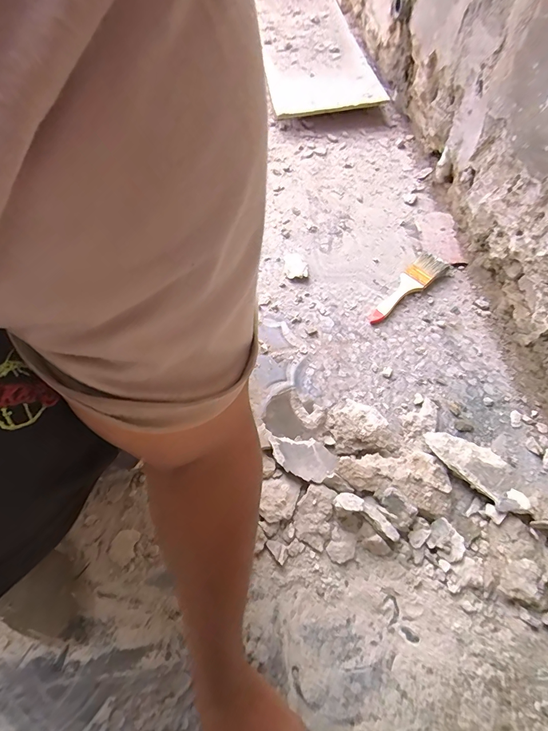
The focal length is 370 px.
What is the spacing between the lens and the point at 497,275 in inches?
22.45

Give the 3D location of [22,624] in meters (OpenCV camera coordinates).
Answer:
(-0.275, 0.284, 0.404)

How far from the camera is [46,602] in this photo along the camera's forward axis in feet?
1.347

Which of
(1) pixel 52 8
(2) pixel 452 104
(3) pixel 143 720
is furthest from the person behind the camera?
(2) pixel 452 104

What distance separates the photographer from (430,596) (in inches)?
16.73

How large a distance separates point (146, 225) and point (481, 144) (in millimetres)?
602

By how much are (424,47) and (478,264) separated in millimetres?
385

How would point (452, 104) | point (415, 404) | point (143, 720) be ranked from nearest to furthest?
point (143, 720) → point (415, 404) → point (452, 104)

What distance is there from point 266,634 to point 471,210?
663 mm

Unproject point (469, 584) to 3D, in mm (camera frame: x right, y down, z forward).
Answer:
(223, 249, 420)

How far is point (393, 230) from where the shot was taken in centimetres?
66.7

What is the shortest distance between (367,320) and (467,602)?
38.5 centimetres

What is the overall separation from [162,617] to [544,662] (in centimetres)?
41.6

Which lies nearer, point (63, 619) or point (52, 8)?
point (52, 8)

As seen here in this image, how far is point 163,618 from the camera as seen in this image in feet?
1.389

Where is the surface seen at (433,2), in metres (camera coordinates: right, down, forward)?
(0.254, -0.579, 0.589)

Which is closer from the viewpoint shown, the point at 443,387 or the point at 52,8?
the point at 52,8

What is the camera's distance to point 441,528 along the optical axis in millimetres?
441

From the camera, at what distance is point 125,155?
0.301ft

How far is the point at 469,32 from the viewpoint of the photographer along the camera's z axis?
20.13 inches

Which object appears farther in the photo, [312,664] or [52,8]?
[312,664]

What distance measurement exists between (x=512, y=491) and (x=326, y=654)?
289 mm

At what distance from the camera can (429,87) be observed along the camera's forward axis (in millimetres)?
653
